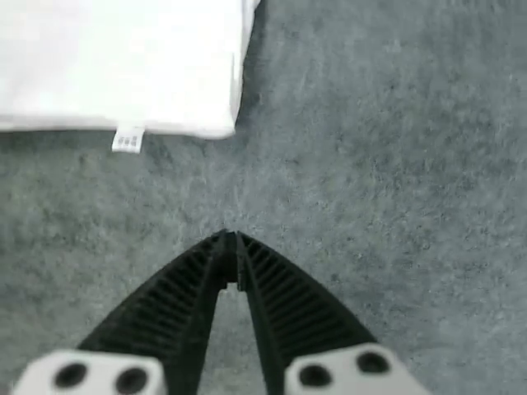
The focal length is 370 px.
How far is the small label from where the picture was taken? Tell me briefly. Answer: That's 0.214 metres.
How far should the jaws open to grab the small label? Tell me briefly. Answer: Maybe 0.016 metres.
